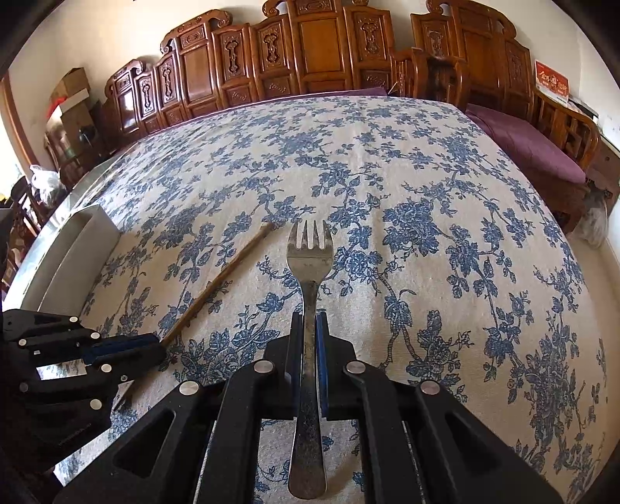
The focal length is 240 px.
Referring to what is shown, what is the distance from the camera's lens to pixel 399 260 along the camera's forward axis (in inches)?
6.37

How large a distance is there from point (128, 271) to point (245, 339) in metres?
0.17

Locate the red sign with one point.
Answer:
(552, 83)

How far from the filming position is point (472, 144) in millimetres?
267

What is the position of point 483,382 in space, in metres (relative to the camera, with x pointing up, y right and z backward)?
(-0.071, 0.102, -0.098)

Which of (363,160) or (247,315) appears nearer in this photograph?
(247,315)

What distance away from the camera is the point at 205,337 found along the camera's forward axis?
14.5cm

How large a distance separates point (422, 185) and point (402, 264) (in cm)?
10.7

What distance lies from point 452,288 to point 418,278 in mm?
25

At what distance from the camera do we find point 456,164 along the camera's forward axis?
232 millimetres

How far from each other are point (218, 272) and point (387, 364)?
5.47 inches

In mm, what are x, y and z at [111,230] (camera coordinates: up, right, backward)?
(40, -252, -225)

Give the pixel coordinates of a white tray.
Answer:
[73,248]

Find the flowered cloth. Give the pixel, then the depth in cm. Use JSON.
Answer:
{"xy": [407, 186], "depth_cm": 21.3}

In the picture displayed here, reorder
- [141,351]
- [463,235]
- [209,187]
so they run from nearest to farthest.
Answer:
[141,351] < [463,235] < [209,187]

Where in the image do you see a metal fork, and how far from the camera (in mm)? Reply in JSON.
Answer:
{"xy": [310, 279], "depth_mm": 130}

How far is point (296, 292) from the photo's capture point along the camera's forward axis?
0.16 m

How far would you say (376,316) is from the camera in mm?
139

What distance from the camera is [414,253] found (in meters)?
0.16

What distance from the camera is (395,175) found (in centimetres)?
22.6

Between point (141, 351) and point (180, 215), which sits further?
point (180, 215)
